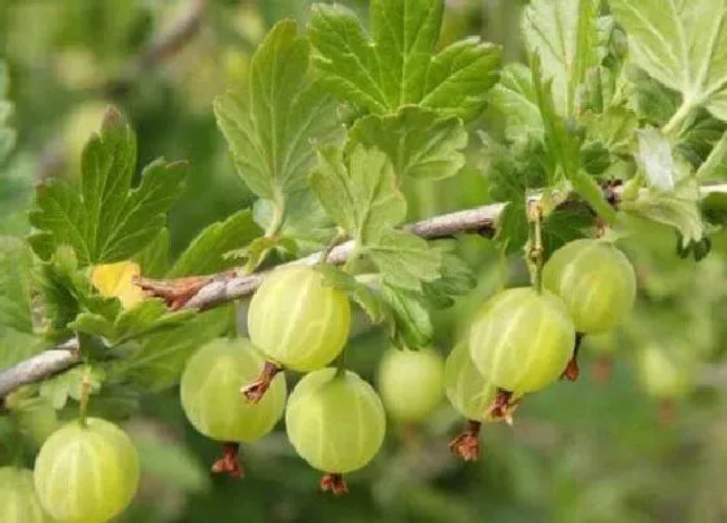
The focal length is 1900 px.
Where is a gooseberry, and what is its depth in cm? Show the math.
Location: (225, 396)
Opposite edges: (216, 340), (240, 474)
Apparent size = √((240 − 216)² + (474 − 340)²) = 136 px
Actual size ≈ 2.3 cm
Depth = focal length × actual size ÷ apparent size = 1900 × 2.3 ÷ 136 = 32.1 cm
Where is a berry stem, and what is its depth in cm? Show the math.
Location: (535, 244)
Opposite edges: (534, 201), (538, 291)
Apparent size = √((538 − 534)² + (291 − 201)²) = 90 px
Actual size ≈ 1.4 cm
Depth = focal length × actual size ÷ apparent size = 1900 × 1.4 ÷ 90 = 29.6 cm
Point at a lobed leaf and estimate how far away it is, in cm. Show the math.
Location: (277, 120)
Opposite edges: (271, 226), (284, 21)
Apparent size = √((284 − 271)² + (226 − 21)²) = 205 px
Actual size ≈ 3.4 cm
Depth = focal length × actual size ÷ apparent size = 1900 × 3.4 ÷ 205 = 31.5 cm
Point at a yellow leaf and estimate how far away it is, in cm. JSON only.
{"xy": [118, 282], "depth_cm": 32.2}
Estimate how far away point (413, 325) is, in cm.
30.6
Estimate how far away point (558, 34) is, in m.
0.31
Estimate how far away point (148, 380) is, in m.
0.34
